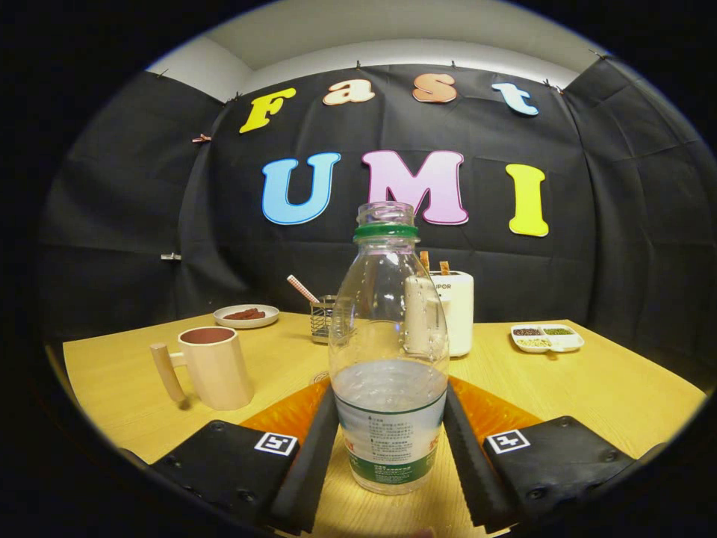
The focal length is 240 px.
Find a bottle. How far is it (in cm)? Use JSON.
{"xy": [387, 327], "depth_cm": 10.3}
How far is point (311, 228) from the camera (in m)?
0.790
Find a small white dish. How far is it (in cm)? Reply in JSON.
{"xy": [237, 323], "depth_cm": 54.0}
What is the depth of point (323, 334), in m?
0.480
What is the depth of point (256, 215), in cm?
83.3
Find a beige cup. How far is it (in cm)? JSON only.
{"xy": [210, 357], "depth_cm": 19.4}
